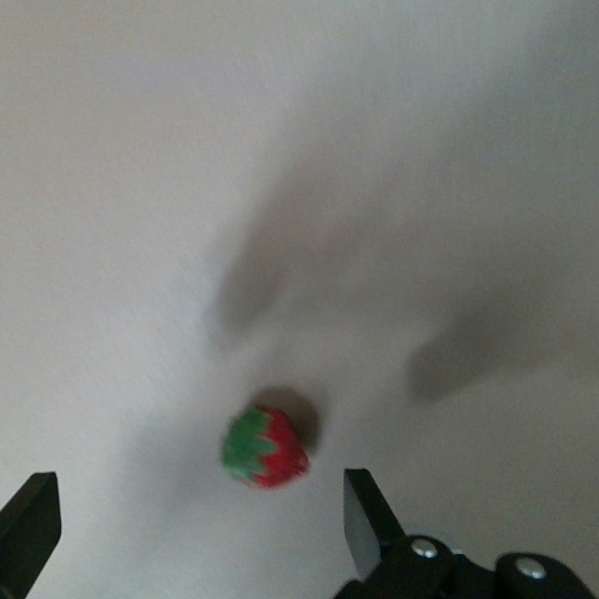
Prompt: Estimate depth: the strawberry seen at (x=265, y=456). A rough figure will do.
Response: Approximately 18 cm.

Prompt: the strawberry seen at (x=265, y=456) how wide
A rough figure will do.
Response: Maybe 3 cm.

